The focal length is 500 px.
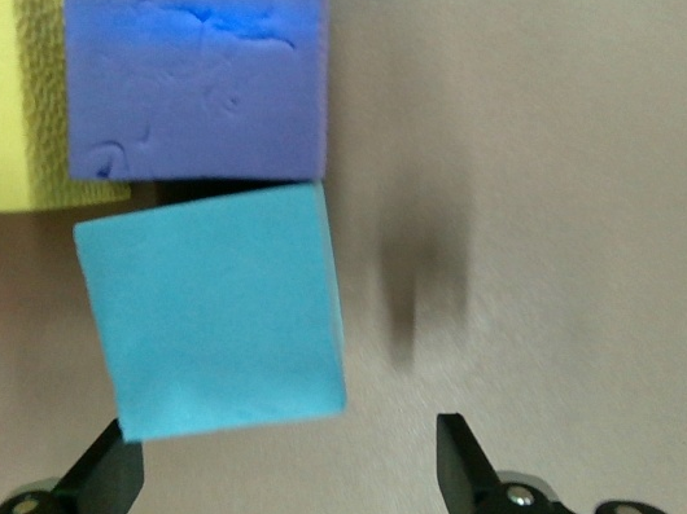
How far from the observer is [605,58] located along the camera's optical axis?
171 mm

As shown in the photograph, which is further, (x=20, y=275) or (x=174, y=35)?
(x=20, y=275)

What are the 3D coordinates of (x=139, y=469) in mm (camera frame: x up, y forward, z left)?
(-62, 146, 60)

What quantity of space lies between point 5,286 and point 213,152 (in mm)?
123

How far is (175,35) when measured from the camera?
0.372 feet

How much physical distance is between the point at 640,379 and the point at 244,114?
171 millimetres

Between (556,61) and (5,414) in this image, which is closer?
(556,61)

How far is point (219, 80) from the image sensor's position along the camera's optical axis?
11.5cm

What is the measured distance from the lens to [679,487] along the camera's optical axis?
19.7 centimetres

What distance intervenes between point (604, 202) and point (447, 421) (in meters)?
0.10

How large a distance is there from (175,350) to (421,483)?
0.398 ft

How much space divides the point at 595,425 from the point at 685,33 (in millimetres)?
142

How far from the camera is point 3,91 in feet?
0.38

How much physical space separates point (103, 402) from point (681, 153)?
0.23m

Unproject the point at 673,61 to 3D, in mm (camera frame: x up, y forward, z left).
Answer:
(67, 171, -112)

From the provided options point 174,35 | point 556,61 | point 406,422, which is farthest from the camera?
point 406,422

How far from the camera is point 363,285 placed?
18.4 cm

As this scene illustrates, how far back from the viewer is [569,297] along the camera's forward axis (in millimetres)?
185

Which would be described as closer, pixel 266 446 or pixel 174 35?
pixel 174 35

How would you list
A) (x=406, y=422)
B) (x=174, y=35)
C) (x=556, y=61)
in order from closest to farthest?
(x=174, y=35) → (x=556, y=61) → (x=406, y=422)

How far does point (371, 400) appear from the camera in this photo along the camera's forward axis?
0.19m

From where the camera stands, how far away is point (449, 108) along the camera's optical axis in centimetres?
17.4

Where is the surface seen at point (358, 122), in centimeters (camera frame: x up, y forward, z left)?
(4.7, 17.5, -0.5)
